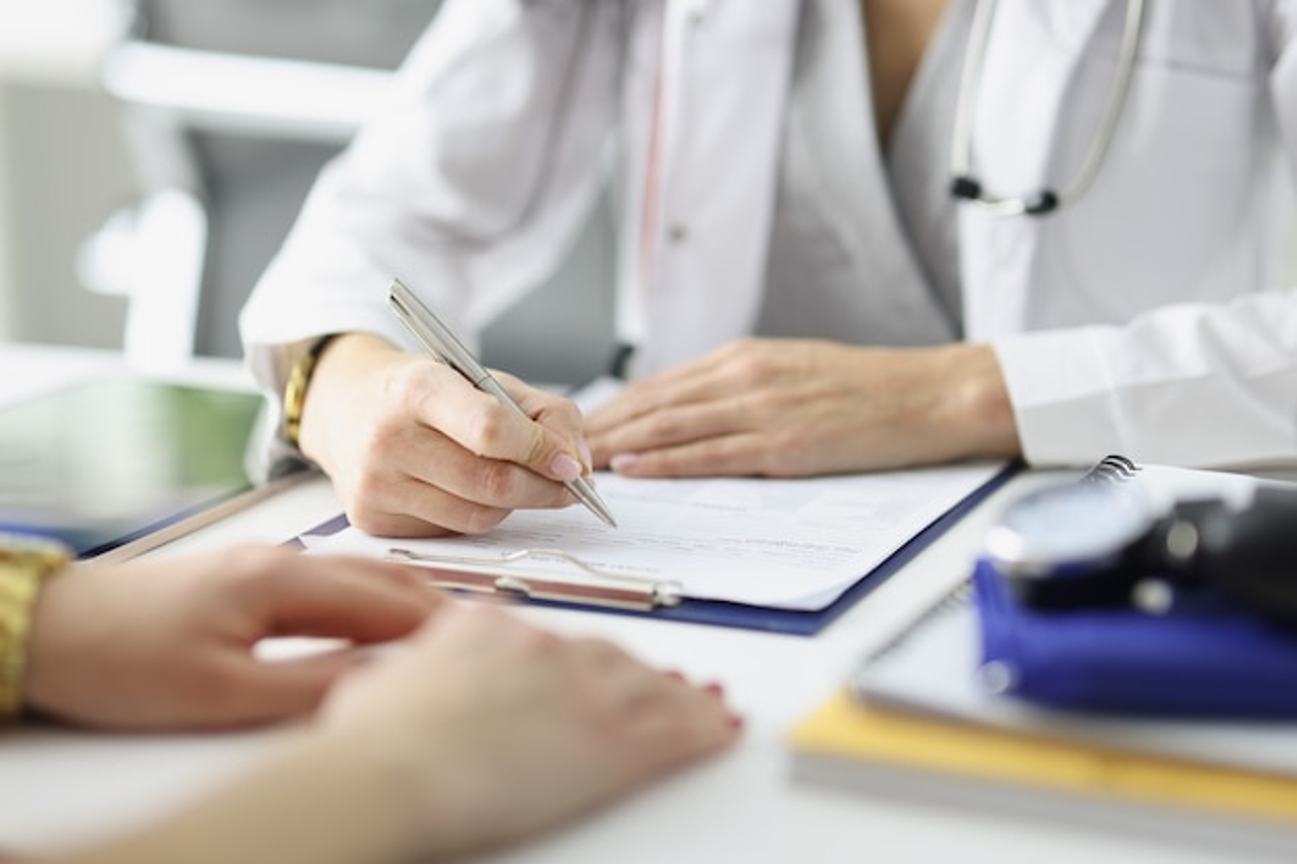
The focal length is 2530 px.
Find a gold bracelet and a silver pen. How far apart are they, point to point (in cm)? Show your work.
Gold bracelet: at (301, 388), depth ≈ 116.3 cm
Silver pen: at (473, 373), depth ≈ 102.2 cm
Difference in the image plane ≈ 8.9 cm
Depth difference = 116.3 - 102.2 = 14.1 cm
Total distance = √(difference in the image plane² + depth difference²) = √(8.9² + 14.1²) = 16.7 cm
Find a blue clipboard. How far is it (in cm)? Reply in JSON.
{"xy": [763, 616], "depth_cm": 92.7}
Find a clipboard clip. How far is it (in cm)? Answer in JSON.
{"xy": [541, 583], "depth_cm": 94.9}
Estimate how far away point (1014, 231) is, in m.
1.31
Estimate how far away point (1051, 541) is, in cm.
78.0
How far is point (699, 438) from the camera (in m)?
1.14
